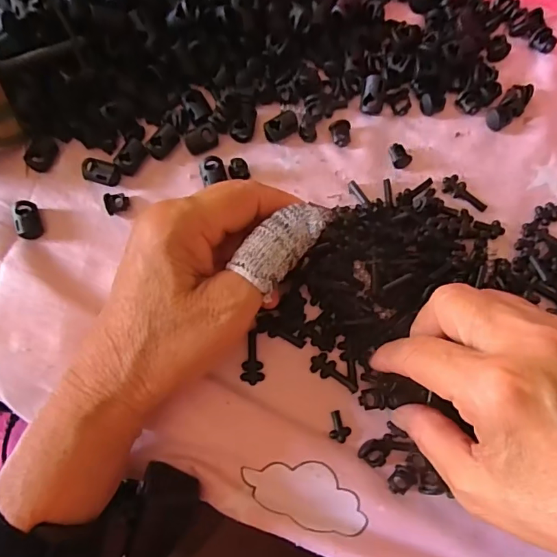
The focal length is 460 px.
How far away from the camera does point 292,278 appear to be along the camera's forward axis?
0.268m

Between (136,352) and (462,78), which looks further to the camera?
(462,78)

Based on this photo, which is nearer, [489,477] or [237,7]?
[489,477]

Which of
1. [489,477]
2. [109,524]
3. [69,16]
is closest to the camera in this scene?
[489,477]

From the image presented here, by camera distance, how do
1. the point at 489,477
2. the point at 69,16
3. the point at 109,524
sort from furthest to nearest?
the point at 69,16 > the point at 109,524 > the point at 489,477

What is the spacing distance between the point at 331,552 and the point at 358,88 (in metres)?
0.266

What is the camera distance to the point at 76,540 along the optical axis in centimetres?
19.4

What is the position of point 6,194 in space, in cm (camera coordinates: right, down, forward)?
(-16.3, -4.7, 28.4)

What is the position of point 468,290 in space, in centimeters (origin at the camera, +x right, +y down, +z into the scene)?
(8.4, 0.7, 21.0)

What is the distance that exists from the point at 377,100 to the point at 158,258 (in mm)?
172

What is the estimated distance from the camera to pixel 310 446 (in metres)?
0.237

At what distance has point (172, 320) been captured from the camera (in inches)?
7.73

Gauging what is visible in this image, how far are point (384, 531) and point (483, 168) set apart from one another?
21.6cm

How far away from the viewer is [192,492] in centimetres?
24.6

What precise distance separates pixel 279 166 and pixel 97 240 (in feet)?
0.382

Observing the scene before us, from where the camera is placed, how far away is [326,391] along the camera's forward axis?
251 millimetres

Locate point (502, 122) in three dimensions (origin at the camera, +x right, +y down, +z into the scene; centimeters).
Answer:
(13.2, -8.9, 29.4)

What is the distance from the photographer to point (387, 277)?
0.264 meters

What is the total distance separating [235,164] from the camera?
0.278 m

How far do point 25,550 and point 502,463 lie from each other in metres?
0.198

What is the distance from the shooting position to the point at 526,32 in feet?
1.031

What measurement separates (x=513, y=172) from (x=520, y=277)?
6.7 cm
